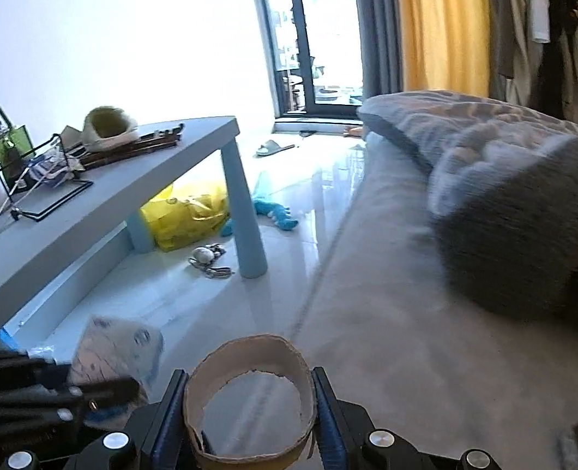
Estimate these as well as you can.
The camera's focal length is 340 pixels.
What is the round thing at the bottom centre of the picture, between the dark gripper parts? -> It is a beige ring, like a roll of tape.
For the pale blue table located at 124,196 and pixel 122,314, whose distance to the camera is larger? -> Pixel 122,314
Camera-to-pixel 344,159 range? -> 168.3 cm
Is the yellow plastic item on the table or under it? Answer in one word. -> Under
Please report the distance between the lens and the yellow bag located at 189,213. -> 109.7 cm
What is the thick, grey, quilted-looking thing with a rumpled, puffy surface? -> It is a piece of bedding, like a quilt or blanket.
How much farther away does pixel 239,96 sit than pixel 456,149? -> 149.3 cm
